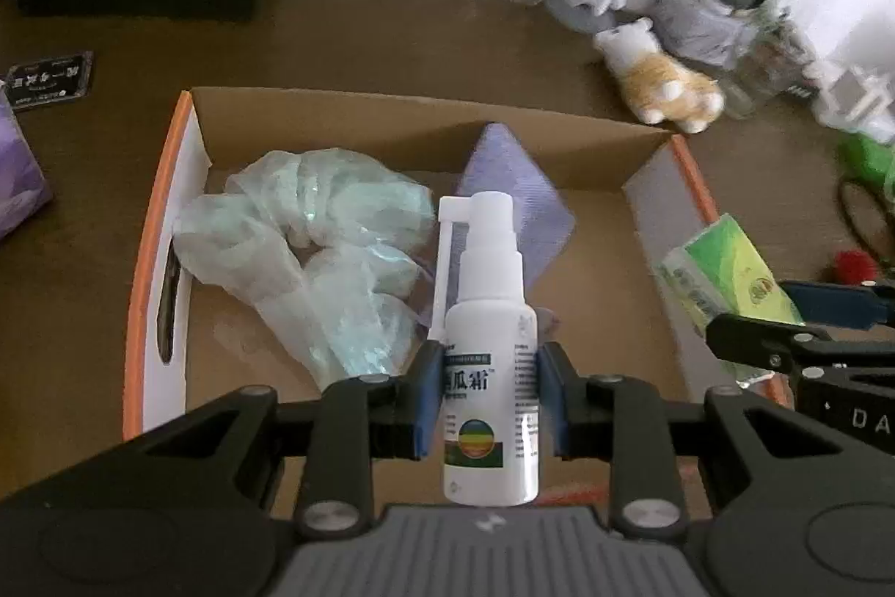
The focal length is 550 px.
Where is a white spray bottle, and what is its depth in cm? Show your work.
Pixel: (491, 374)
Edge pixels: (445, 351), (538, 346)
Size in pixels = sqrt((538 - 445)**2 + (351 - 346)**2) = 93 px
Real size ~ 2.6 cm
Distance from the camera = focal length * real size / size in pixels = 550 * 2.6 / 93 = 15.4 cm
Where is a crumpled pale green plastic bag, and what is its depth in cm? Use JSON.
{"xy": [315, 256], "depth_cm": 28.1}
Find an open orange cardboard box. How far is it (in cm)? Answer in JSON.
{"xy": [155, 241], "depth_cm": 22.5}
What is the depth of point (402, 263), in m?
0.29
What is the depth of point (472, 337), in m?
0.15
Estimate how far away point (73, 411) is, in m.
0.22
